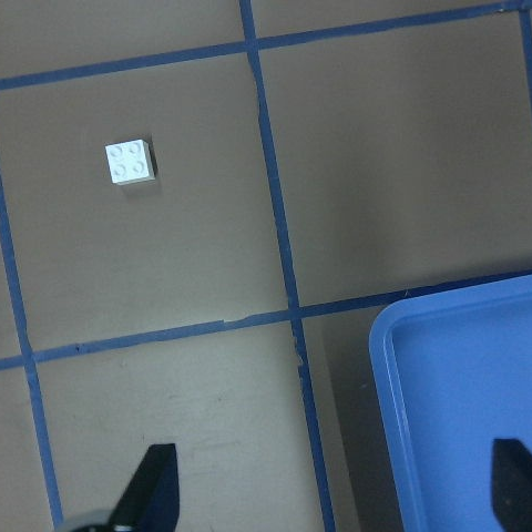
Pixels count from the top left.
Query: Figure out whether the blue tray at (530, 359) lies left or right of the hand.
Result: Right.
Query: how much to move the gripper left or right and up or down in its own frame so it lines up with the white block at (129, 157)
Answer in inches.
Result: Left 6 in; up 5 in.
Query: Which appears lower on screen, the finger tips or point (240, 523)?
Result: Point (240, 523).
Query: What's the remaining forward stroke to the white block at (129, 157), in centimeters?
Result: 29 cm.
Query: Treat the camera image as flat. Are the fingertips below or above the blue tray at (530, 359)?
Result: Below.
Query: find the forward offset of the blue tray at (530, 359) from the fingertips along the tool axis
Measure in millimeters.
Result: 299 mm.
